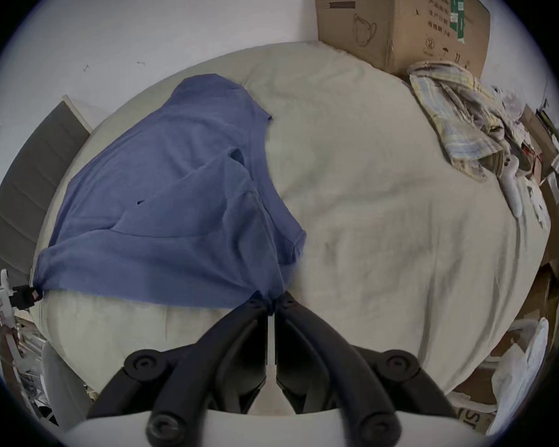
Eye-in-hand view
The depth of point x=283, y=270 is 14.1 cm.
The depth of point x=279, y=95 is 26.3 cm.
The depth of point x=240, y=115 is 24.1 cm.
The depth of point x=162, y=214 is 18.0 cm.
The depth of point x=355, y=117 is 21.6 cm.
